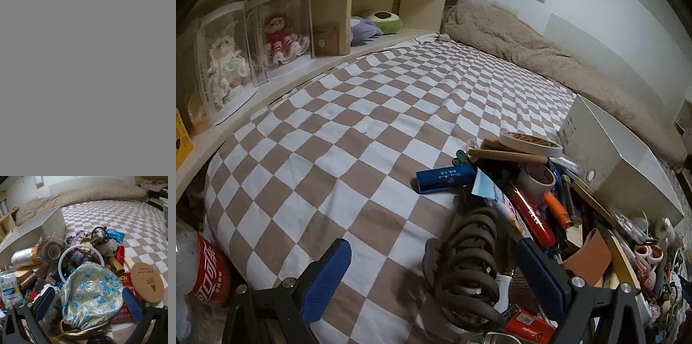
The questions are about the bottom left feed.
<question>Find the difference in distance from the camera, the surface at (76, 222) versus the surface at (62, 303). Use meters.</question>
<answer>around 0.287 m</answer>
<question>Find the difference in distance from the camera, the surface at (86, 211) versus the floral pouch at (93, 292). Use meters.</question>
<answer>around 0.393 m</answer>
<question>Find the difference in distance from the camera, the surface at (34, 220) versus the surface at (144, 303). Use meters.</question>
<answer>around 0.266 m</answer>
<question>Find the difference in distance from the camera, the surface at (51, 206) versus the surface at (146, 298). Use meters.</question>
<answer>around 0.665 m</answer>
